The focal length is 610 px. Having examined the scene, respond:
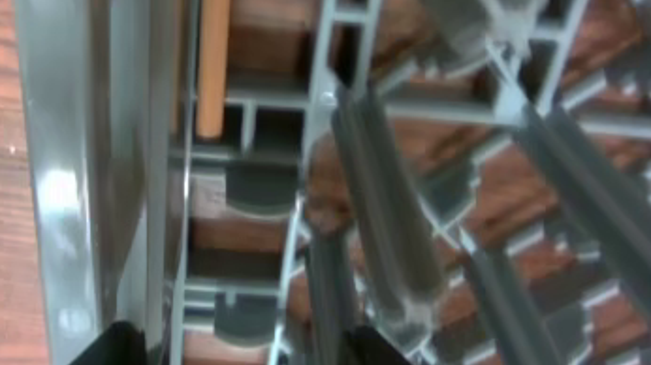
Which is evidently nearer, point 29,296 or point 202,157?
point 202,157

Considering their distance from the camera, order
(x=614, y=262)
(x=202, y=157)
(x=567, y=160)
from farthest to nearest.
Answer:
(x=202, y=157) > (x=567, y=160) > (x=614, y=262)

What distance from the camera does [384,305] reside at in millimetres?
110

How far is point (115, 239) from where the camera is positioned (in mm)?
99

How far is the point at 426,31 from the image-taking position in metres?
0.18

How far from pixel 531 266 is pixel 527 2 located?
15.0cm

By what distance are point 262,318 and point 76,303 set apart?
0.401ft

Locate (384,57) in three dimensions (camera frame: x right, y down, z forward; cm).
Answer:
(1.7, -3.6, 17.7)

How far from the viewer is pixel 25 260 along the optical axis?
0.21m

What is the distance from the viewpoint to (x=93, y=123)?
0.253ft

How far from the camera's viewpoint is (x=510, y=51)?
0.567 ft

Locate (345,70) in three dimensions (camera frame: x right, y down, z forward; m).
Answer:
(0.005, -0.031, 0.170)

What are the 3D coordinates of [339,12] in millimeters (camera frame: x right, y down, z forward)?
(3, -44, 156)

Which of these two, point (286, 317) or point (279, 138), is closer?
point (279, 138)

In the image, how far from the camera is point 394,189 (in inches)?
5.22

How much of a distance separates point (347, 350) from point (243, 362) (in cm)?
16.3

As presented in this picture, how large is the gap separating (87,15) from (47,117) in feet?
0.05

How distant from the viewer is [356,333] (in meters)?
0.09

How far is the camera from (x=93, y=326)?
9.6 cm

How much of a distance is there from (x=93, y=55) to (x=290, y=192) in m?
0.11

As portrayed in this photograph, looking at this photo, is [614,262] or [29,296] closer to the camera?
[614,262]

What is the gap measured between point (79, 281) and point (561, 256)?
7.09 inches

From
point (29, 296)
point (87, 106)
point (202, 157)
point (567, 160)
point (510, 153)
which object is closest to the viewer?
point (87, 106)
